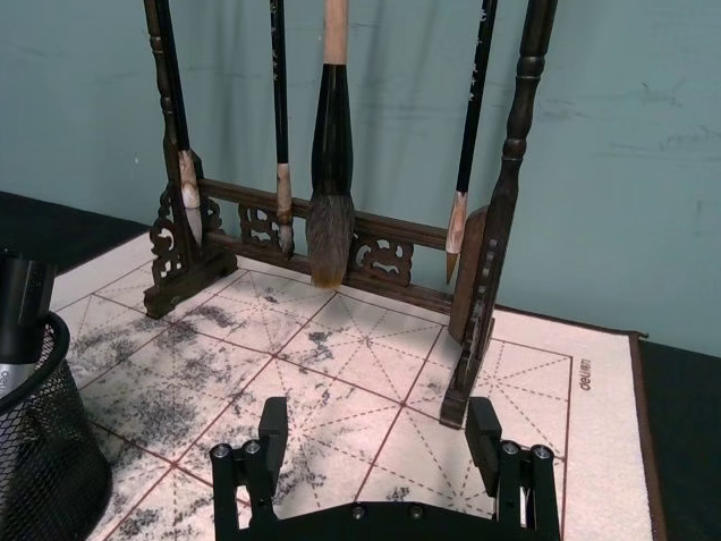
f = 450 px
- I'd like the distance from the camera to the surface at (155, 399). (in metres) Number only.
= 0.288
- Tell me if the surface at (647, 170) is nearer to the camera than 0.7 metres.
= yes
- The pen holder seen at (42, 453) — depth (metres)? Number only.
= 0.182
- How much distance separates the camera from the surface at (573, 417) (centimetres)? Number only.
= 28.2
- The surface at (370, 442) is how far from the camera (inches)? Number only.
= 10.4
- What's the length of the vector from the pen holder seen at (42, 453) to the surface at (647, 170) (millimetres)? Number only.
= 395
